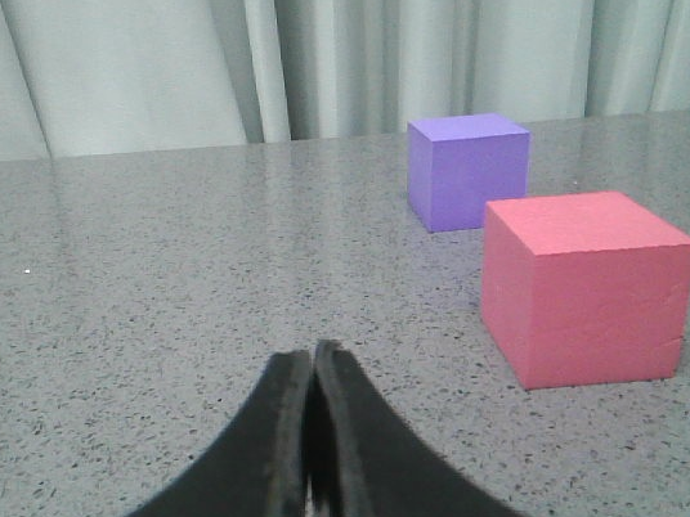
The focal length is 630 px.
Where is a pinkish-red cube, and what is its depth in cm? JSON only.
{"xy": [587, 274], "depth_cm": 23.1}
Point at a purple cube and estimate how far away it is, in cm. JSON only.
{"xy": [467, 160], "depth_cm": 38.4}
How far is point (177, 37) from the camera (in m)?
0.594
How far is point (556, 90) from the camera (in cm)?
65.0
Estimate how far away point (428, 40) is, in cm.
61.5
